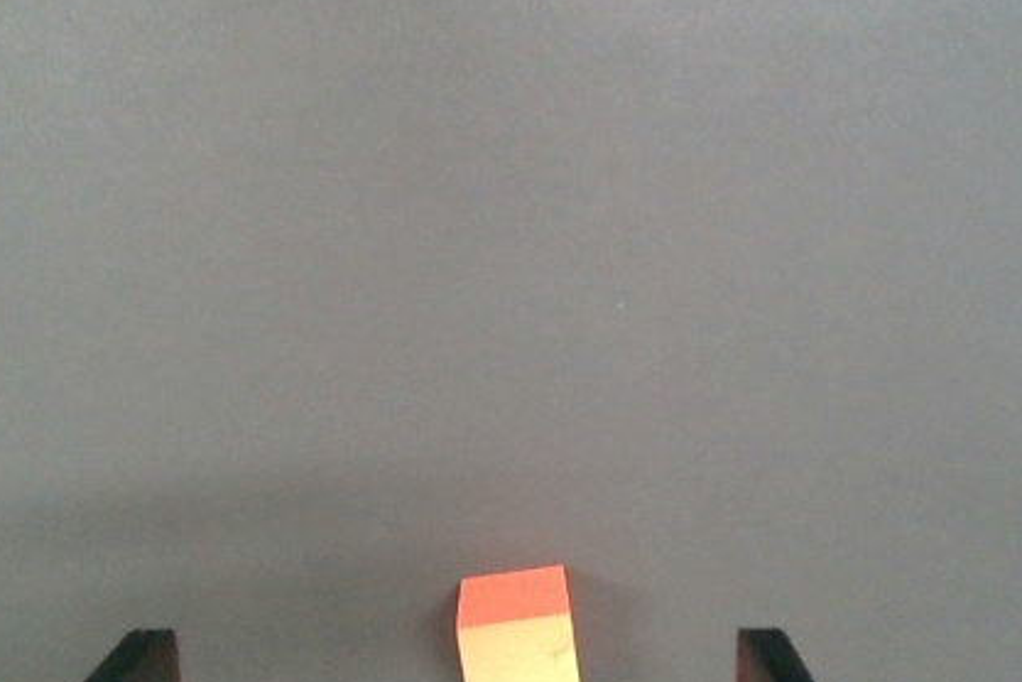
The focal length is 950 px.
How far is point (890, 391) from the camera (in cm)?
53.6
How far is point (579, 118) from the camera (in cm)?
51.0
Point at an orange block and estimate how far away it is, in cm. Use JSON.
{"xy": [513, 616], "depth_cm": 50.5}
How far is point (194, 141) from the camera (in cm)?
51.2
